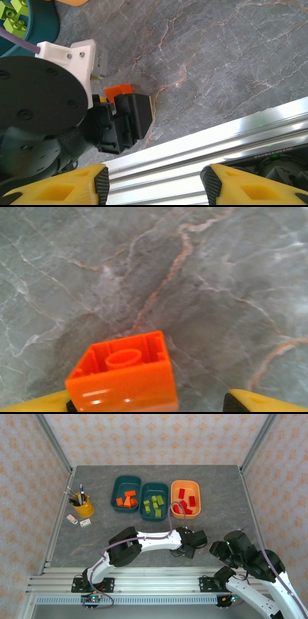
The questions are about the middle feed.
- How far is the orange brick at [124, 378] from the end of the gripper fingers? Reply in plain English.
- Straight-line range from the fingertips to the orange brick at [124, 378]: 3.7 centimeters.
